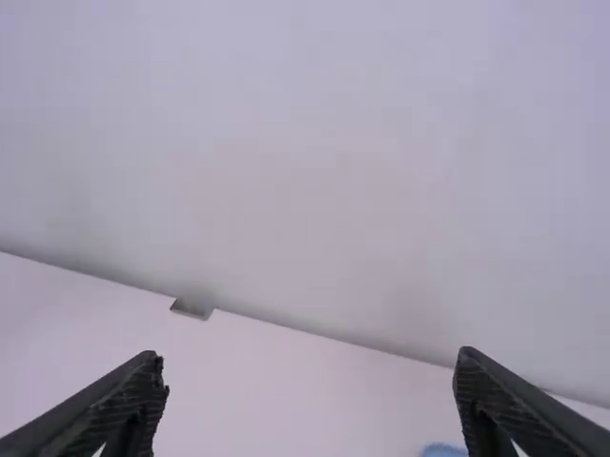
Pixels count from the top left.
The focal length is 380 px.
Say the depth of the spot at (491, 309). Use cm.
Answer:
54.5 cm.
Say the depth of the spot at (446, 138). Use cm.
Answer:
44.7 cm.
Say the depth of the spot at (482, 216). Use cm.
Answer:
48.2 cm.
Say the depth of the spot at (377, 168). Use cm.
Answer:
47.9 cm.
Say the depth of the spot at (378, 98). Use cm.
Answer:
44.1 cm.
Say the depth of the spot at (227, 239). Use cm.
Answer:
57.4 cm.
